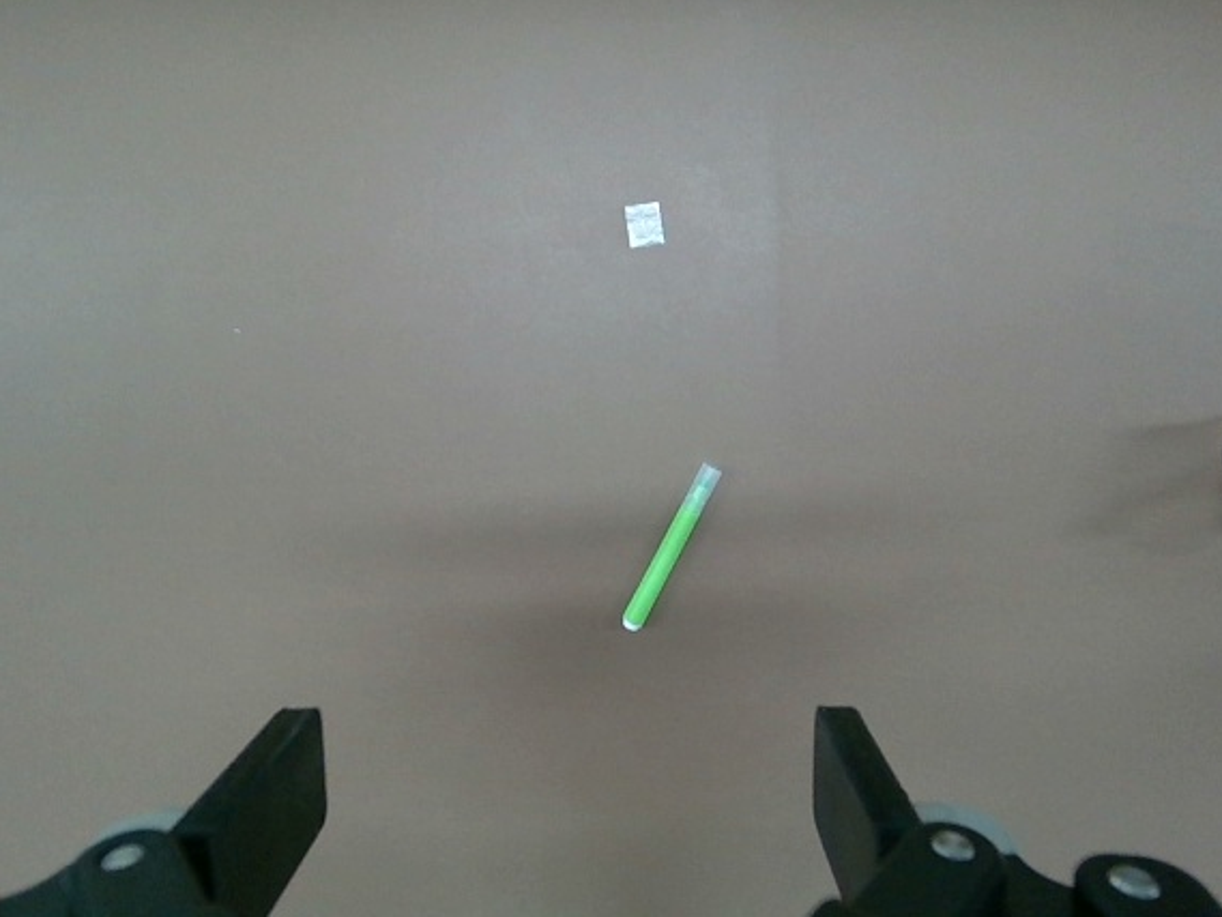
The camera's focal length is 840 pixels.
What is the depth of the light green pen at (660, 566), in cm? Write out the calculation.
True span ≈ 13.3 cm
Endpoints: (628, 630), (712, 466)
Apparent span = √((712 − 628)² + (630 − 466)²) = 184 px
Depth = focal length × true span / apparent span = 840 × 13.3 / 184 = 60.7 cm
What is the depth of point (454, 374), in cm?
59.7
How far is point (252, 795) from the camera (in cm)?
12.2
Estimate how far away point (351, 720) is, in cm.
62.1
